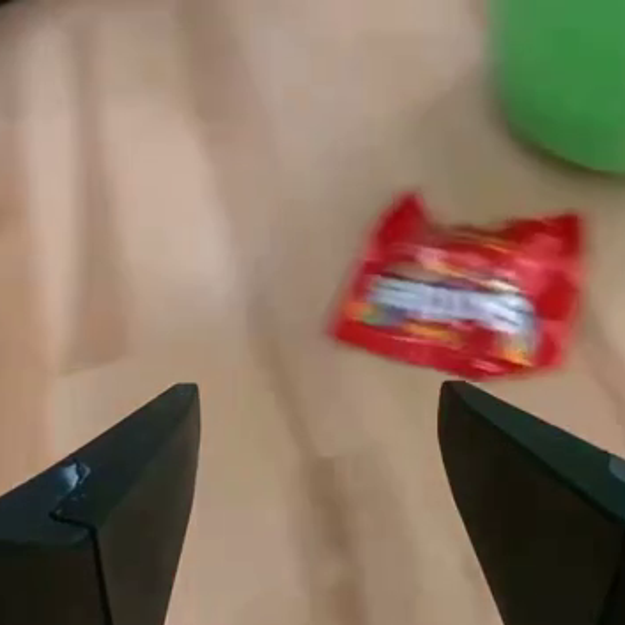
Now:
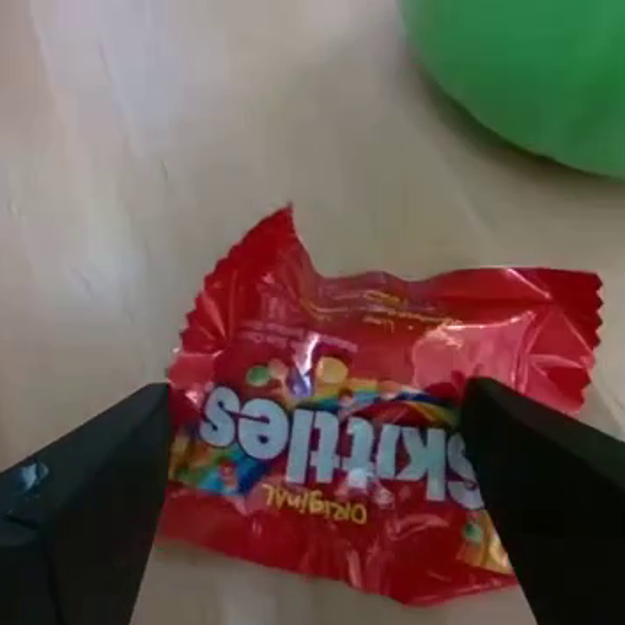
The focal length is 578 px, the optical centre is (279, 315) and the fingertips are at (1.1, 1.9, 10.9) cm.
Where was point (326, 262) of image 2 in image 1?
[438, 216]
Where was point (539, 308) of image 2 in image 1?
[554, 238]
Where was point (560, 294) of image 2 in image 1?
[568, 234]
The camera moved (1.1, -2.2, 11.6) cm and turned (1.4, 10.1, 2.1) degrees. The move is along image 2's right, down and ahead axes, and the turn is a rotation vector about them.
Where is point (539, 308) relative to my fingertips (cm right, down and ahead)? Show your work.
Same point in image 1: (554, 238)
Lens distortion: small
Without the rotation = (554, 238) rotated by (-1.4, -10.1, -2.1) degrees = (435, 249)
Shift in x = 435 - 539 = -104 px
Pixels from centre = 435 - 279 = 156 px
Depth = (focal length * move right - pixels from centre * move ahead) / shift = (578 * 1.1 - 156 * 11.6) / (-104) = (635.8 - 1809.6) / (-104) = -1173.8 / (-104) = 11.3 cm
Right of the camera = (x - centre x) * depth / focal length = (539 - 279) * 11.3 / 578 = 5.1 cm
Down from the camera = (y - centre y) * depth / focal length = (308 - 315) * 11.3 / 578 = -0.1 cm
Offset = (right, down, depth) - fingertips = (5.1, -0.1, 11.3) - (1.1, 1.9, 10.9) = (4.0, -2.0, 0.4) cm
If I closed now, would that point be between the fingertips? maybe
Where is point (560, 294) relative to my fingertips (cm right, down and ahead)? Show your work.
Same point in image 1: (568, 234)
Lens distortion: small
Without the rotation = (568, 234) rotated by (-1.4, -10.1, -2.1) degrees = (447, 245)
Shift in x = 447 - 560 = -113 px
Pixels from centre = 447 - 279 = 168 px
Depth = (focal length * move right - pixels from centre * move ahead) / shift = (578 * 1.1 - 168 * 11.6) / (-113) = (635.8 - 1948.8) / (-113) = -1313 / (-113) = 11.6 cm
Right of the camera = (x - centre x) * depth / focal length = (560 - 279) * 11.6 / 578 = 5.6 cm
Down from the camera = (y - centre y) * depth / focal length = (294 - 315) * 11.6 / 578 = -0.4 cm
Offset = (right, down, depth) - fingertips = (5.6, -0.4, 11.6) - (1.1, 1.9, 10.9) = (4.5, -2.3, 0.7) cm
If I closed now, would that point be between the fingertips? no
